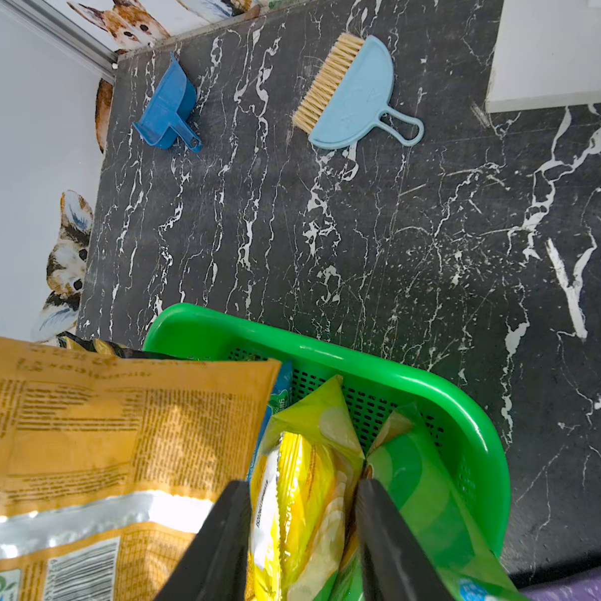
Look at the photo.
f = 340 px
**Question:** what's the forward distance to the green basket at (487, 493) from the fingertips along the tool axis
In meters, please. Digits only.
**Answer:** 0.083

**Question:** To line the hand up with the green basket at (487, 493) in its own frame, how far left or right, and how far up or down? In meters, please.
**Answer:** right 0.118; down 0.112

